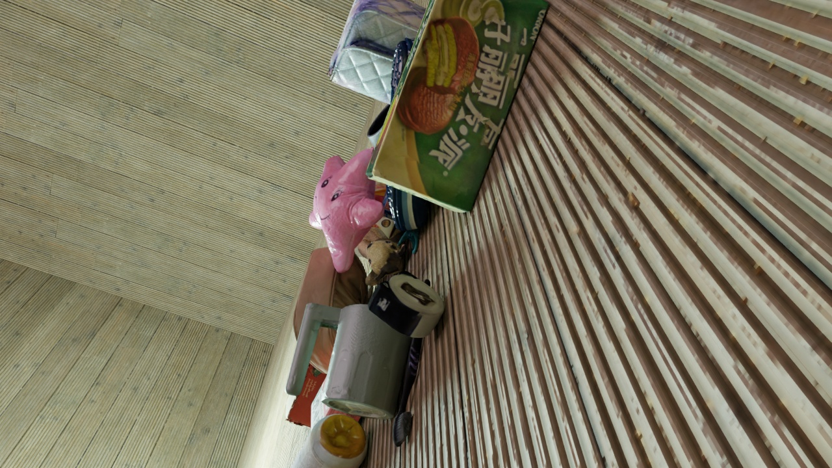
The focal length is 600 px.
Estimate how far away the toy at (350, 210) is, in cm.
89.1
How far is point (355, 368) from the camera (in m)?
0.604
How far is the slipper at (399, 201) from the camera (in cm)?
75.5
